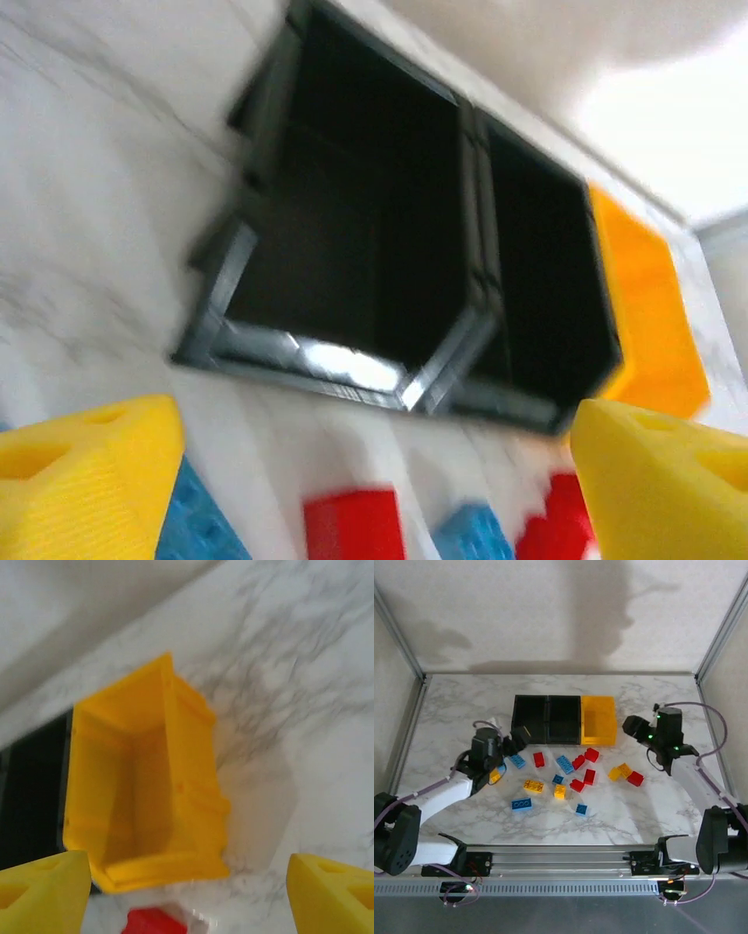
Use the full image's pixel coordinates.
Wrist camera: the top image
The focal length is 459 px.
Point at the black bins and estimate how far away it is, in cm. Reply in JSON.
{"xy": [351, 257], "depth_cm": 27.7}
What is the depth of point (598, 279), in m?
0.292
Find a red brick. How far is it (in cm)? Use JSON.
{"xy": [351, 525], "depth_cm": 18.8}
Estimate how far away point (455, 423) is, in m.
0.282
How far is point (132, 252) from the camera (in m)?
0.204
